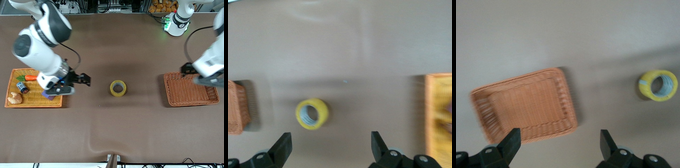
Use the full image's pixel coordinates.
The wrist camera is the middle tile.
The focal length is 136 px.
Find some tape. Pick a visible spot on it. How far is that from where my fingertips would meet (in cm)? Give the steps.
Where the fingertips would meet: pixel (332, 133), depth ≈ 16.4 cm
Tape: pixel (322, 112), depth ≈ 47.9 cm
Forward = object depth - fingertip depth = 47.9 - 16.4 = 31.5 cm
Right of the fingertips ≈ -5.5 cm
Down from the fingertips ≈ 3.9 cm
Total distance = √(forward² + right² + down²) = √(31.5² + (-5.5)² + 3.9²) = 32.2 cm
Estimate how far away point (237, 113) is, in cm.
55.5
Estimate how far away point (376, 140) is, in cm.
12.7
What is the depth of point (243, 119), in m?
0.58
